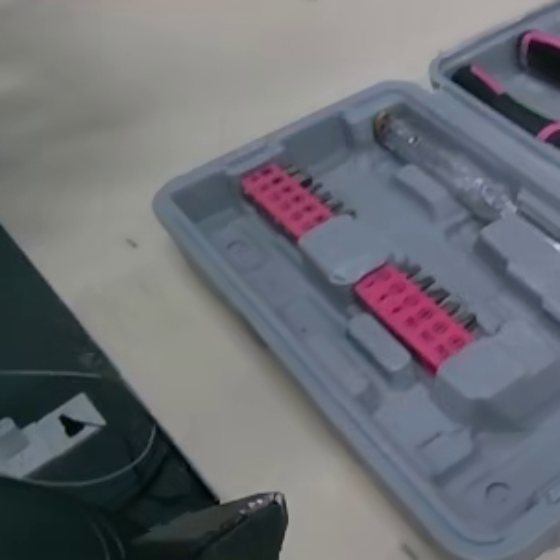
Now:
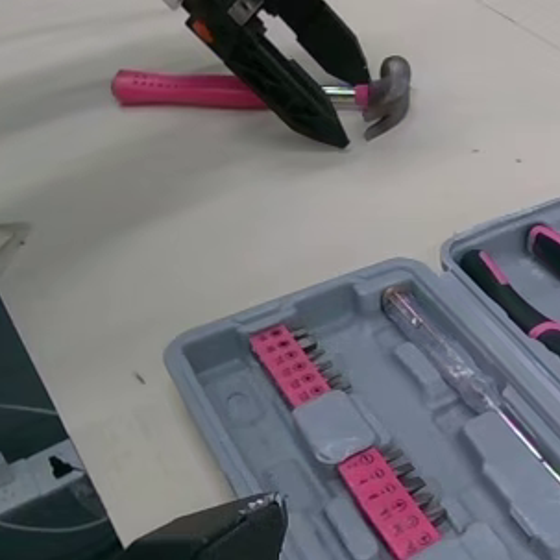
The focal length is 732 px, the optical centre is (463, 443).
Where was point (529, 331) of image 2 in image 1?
[537, 134]
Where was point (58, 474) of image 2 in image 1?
[70, 432]
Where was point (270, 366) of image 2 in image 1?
[267, 204]
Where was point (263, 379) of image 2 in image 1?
[261, 221]
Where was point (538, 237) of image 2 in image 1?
[531, 44]
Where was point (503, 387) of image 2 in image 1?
[517, 191]
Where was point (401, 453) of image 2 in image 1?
[420, 268]
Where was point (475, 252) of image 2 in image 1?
[467, 67]
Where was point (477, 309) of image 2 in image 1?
[478, 120]
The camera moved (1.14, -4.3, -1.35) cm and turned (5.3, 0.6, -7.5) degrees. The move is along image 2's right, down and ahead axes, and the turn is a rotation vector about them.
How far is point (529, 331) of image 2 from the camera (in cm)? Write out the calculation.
Same point in image 1: (537, 134)
Lens distortion: small
Corrected for the turn = (537, 134) rotated by (-5.3, -0.6, 7.5) degrees = (561, 222)
Parallax in y = 222 − 331 = -109 px
Pixels from centre = 222 − 443 = -221 px
Depth = (focal length × move down − pixels from centre × move ahead) / parallax = (732 × (-4.3) − (-221) × (-1.35)) / (-109) = (-3147.6 − 298.35) / (-109) = -3445.95 / (-109) = 31.6 cm
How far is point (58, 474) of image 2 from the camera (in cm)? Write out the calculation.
Same point in image 1: (70, 432)
Lens distortion: too large to triangulate
Depth by eye ≈ 111.8 cm
